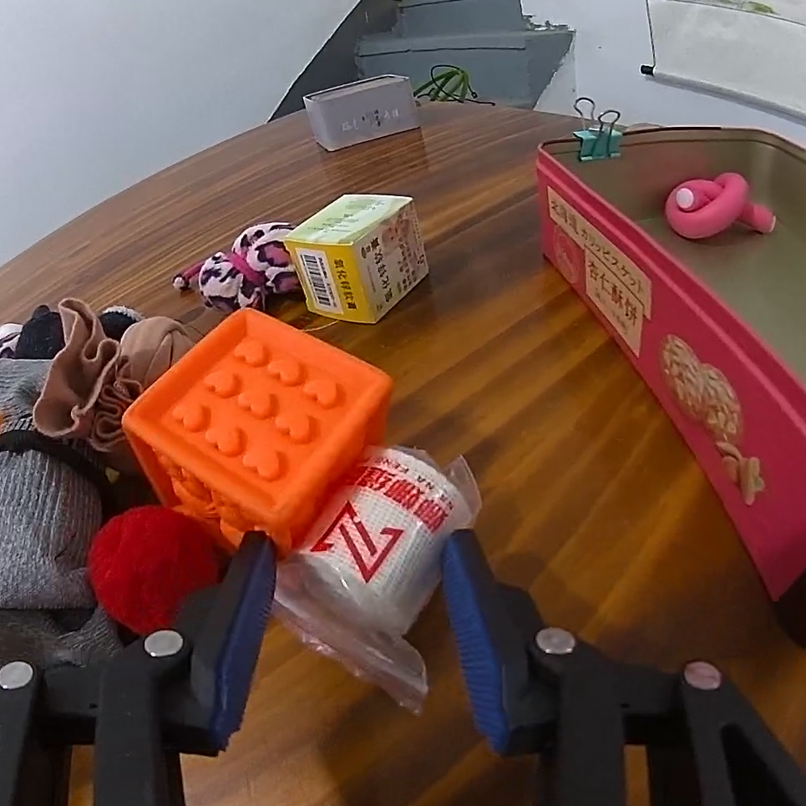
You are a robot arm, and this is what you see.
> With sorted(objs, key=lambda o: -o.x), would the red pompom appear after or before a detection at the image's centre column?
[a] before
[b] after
[b]
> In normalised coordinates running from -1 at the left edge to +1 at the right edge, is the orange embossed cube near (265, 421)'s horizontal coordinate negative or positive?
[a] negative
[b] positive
[a]
